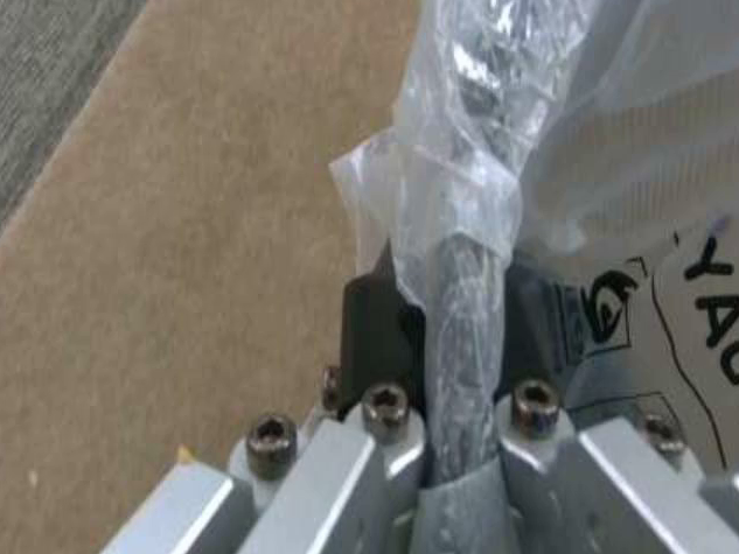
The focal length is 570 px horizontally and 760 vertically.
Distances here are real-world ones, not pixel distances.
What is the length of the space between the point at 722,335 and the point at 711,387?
18mm

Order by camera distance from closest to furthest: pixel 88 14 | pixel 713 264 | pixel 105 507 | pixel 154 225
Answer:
pixel 713 264
pixel 105 507
pixel 154 225
pixel 88 14

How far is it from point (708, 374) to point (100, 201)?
1.354ft

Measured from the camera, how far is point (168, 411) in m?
0.40

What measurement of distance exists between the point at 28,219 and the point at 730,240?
44.9 centimetres

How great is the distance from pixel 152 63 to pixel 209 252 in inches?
5.96

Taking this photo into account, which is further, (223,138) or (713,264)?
(223,138)

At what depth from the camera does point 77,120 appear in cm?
46.6

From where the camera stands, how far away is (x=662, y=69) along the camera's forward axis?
19.8 centimetres

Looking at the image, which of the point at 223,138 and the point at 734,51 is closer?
the point at 734,51

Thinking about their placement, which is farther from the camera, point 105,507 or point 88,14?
point 88,14

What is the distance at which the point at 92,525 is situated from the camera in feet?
1.20

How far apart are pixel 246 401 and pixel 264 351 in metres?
0.03

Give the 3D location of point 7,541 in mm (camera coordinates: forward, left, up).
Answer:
(354, 225, -124)

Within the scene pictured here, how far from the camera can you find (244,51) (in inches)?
20.35

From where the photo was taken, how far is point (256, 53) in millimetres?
518

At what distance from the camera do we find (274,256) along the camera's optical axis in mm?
451

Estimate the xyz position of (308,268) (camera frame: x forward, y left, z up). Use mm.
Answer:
(451, 47, 5)

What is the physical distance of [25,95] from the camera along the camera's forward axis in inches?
18.60

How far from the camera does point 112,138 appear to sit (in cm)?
46.4

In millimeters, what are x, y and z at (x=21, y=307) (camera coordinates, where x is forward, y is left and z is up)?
(405, 247, -16)

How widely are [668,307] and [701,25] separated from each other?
90 millimetres

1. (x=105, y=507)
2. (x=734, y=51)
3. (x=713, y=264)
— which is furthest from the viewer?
(x=105, y=507)
